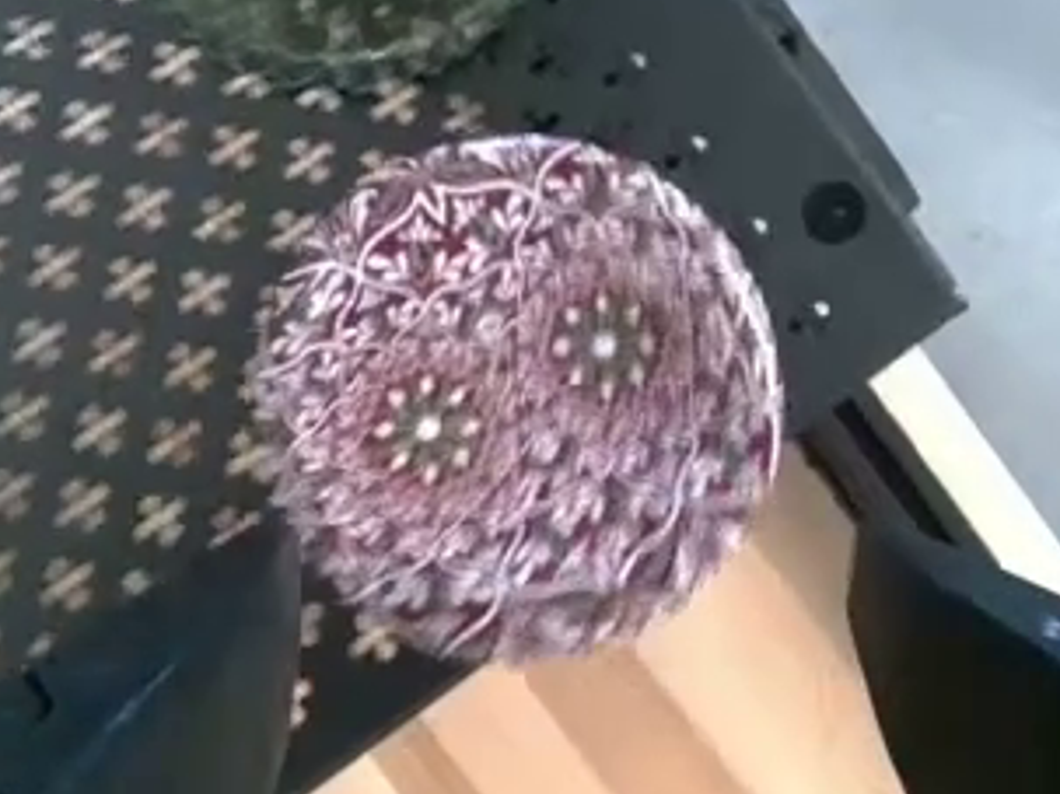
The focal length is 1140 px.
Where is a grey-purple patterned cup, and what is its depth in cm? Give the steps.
Position in the image: (523, 400)
Endpoints: (477, 143), (562, 654)
Size in pixels = sqrt((562 - 477)^2 + (654 - 143)^2) = 518 px
Physical size: about 6.0 cm
Depth = focal length * physical size / size in pixels = 1140 * 6.0 / 518 = 13.2 cm
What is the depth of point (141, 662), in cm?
7.4
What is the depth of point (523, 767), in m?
0.29
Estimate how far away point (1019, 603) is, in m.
0.08
